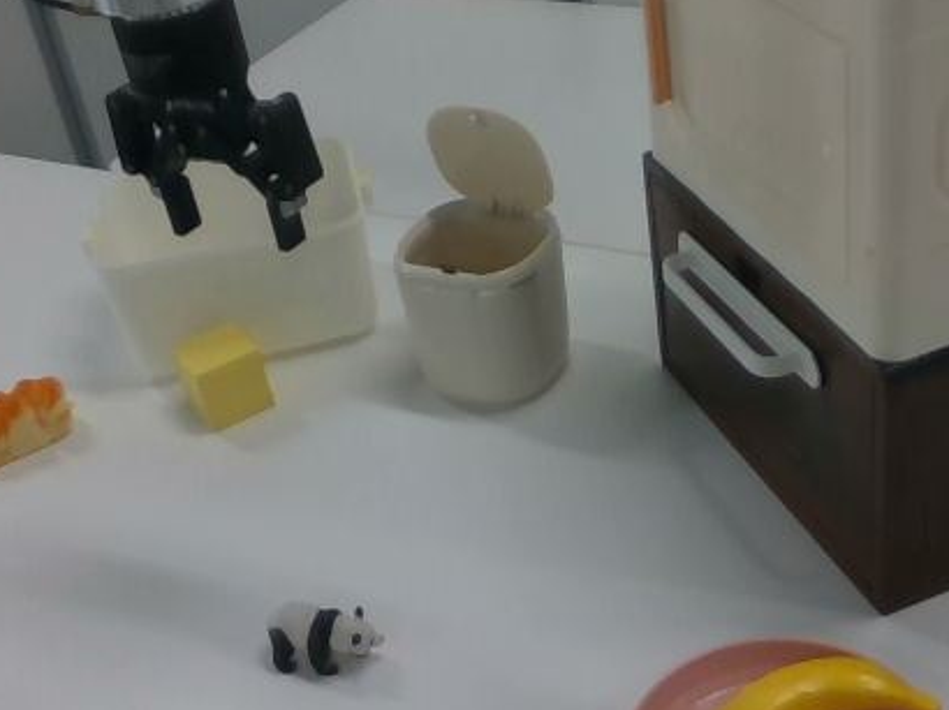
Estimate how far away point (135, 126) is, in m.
0.921
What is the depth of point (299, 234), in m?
0.901
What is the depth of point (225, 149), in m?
0.872
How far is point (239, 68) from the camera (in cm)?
86.1
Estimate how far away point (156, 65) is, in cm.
83.6
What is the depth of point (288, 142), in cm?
85.8
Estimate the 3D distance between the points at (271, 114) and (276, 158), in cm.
2.9
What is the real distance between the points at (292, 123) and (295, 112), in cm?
0.7
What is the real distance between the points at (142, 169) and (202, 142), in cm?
8.3
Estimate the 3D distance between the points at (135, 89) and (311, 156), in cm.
11.3
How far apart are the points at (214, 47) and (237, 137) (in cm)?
6.0
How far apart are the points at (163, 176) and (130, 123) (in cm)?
4.0
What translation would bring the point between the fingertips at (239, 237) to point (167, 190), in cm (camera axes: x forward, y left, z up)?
-0.3, 4.7, 3.1
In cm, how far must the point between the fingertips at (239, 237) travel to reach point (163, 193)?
5.8
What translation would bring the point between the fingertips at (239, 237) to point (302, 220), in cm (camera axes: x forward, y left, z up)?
-3.5, -4.7, 0.8
